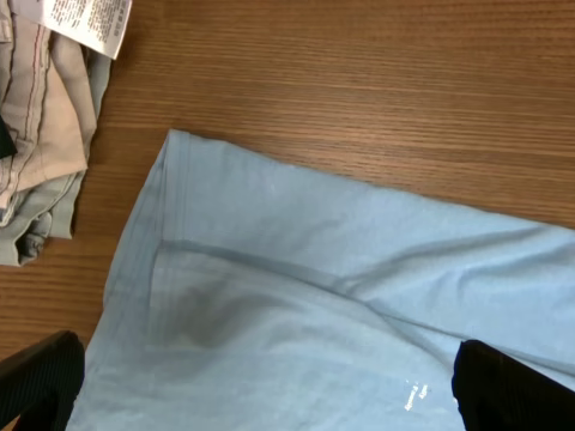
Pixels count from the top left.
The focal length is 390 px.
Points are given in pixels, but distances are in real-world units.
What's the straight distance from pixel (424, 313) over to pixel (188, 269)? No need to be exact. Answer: 197 millimetres
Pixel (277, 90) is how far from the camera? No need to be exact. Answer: 309 millimetres
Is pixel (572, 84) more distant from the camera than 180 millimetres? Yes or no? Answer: Yes
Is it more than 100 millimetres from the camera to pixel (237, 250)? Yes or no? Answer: Yes
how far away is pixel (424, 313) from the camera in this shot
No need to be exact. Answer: 327 millimetres
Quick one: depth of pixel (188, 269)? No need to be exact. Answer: 310 millimetres
